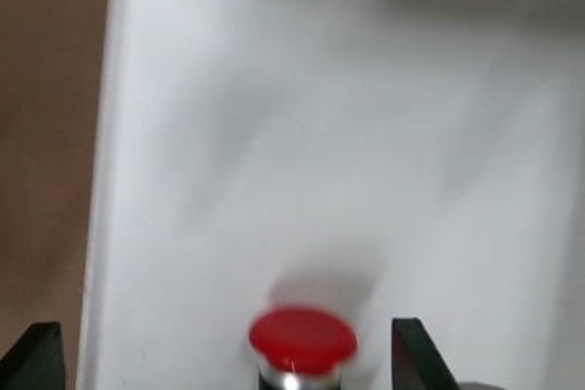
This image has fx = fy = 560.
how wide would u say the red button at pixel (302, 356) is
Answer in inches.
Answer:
1.2 inches
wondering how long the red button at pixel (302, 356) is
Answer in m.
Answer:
0.047 meters
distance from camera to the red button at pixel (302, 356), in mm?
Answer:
239 millimeters
